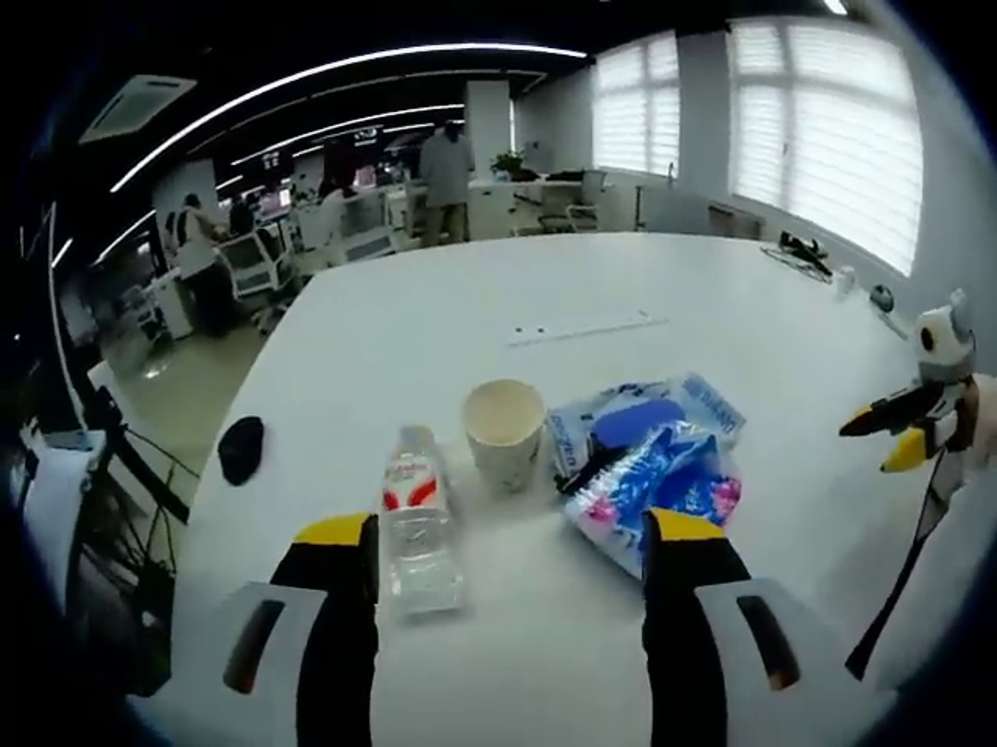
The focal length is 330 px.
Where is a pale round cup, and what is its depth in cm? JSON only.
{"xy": [503, 411], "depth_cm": 28.1}
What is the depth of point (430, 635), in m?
0.178
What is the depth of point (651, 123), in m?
2.597
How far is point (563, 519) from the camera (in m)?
0.258
